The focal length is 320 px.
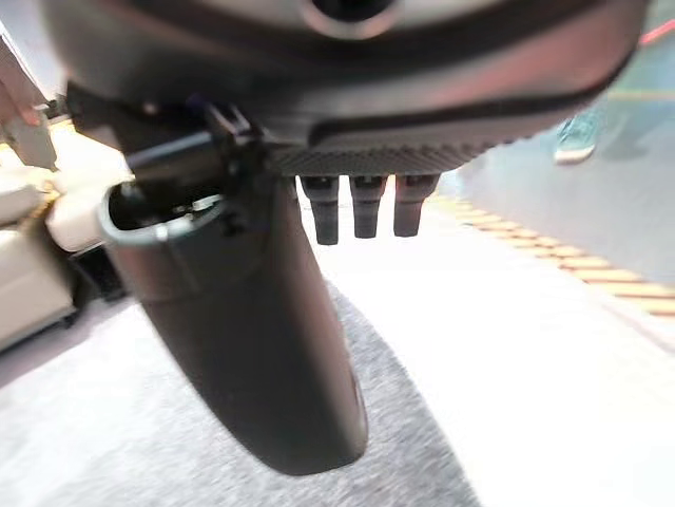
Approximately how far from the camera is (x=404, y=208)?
5.41 inches

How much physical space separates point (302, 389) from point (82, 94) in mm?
61

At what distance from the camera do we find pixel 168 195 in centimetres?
5.5

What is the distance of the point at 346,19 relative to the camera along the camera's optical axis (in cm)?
4.0

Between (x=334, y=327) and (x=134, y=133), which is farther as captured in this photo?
(x=334, y=327)

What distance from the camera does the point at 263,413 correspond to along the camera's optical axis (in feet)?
0.21

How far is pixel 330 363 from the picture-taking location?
0.227ft

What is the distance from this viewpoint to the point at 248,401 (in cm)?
6.0

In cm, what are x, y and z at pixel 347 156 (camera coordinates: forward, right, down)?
(6.6, 0.2, -2.2)

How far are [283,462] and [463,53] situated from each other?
8.7cm

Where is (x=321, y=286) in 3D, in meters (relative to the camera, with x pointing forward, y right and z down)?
(0.070, -0.003, 0.005)

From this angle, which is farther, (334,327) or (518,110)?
(334,327)

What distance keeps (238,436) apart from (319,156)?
6.0cm

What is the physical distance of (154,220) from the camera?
5.7 cm

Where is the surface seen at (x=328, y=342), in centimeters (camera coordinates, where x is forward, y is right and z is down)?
(6.9, -0.2, 1.7)

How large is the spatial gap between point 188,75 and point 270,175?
0.056 ft

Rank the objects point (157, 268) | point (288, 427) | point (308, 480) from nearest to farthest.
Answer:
point (157, 268) < point (288, 427) < point (308, 480)

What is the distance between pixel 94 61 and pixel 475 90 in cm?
5.4

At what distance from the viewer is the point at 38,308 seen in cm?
99.9

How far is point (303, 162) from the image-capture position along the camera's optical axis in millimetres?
65

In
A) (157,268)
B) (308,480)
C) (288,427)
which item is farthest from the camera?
(308,480)

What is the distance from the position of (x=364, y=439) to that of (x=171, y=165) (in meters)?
0.09

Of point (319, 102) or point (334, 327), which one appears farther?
point (334, 327)
